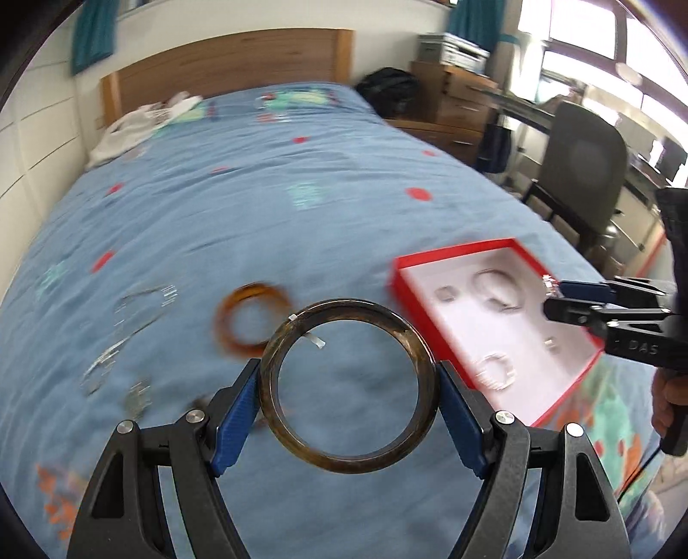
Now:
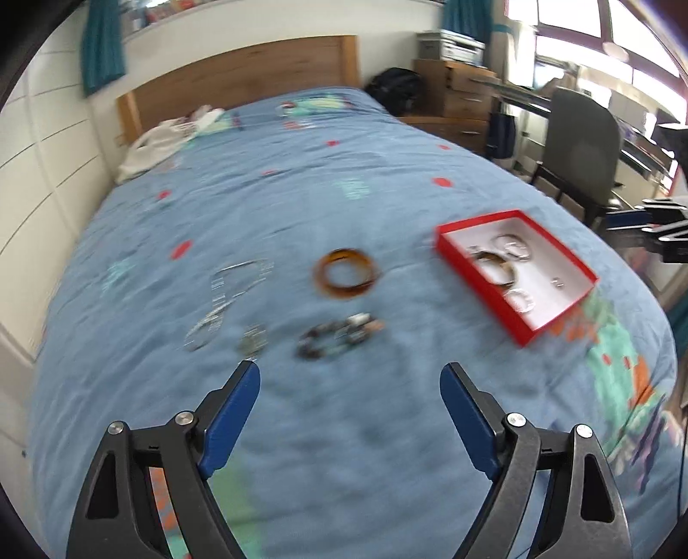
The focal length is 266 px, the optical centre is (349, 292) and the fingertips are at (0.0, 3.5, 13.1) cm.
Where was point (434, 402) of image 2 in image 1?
[344, 524]
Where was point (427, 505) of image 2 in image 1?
out of view
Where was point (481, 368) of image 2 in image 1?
[422, 484]
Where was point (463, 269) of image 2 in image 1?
[422, 325]
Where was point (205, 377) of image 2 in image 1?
[92, 431]
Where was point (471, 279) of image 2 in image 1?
[430, 341]
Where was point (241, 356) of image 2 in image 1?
[126, 415]
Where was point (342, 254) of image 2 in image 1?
[256, 291]
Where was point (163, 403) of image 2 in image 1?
[62, 449]
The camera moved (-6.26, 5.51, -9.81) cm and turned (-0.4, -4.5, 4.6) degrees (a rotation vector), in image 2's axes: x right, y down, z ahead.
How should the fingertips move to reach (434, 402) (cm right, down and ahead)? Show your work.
In image 1: (344, 524)
Lens distortion: too large to triangulate
Estimated depth ≈ 23.4 cm
Right of the camera ≈ 8.3 cm
Down from the camera ≈ 10.7 cm
Offset = (right, down, depth) - fingertips = (8.3, 10.7, 23.4) - (0.0, 3.5, 13.1) = (8.3, 7.2, 10.3) cm
Is that point where the fingertips would close? no
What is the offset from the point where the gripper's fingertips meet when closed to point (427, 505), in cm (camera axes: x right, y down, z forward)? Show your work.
In image 1: out of view, so can't triangulate
Estimated depth ≈ 17.0 cm
Right of the camera ≈ 6.9 cm
Down from the camera ≈ 18.7 cm
Offset = (right, down, depth) - fingertips = (6.9, 18.7, 17.0) - (0.0, 3.5, 13.1) = (6.9, 15.2, 3.9) cm
Is that point where the fingertips would close? no
